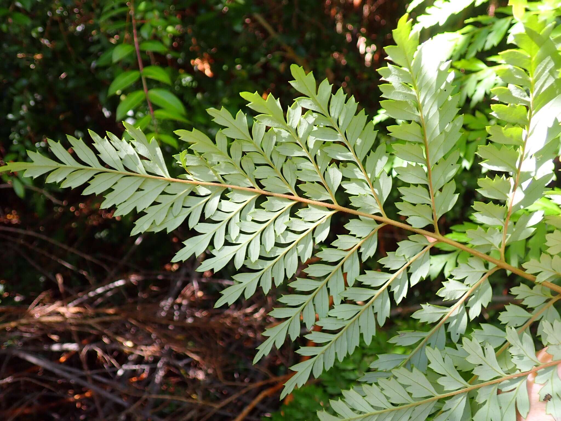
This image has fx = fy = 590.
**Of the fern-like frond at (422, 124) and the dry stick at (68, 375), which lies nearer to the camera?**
the fern-like frond

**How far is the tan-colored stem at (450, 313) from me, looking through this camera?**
0.430 metres

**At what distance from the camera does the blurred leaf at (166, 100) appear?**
0.664 metres

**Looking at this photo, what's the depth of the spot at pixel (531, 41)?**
0.348 metres

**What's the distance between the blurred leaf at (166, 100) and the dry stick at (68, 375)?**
0.419 metres

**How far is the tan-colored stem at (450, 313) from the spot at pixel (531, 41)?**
0.194 metres

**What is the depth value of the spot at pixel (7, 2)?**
0.801 metres

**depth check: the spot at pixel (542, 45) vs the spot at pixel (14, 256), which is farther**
the spot at pixel (14, 256)

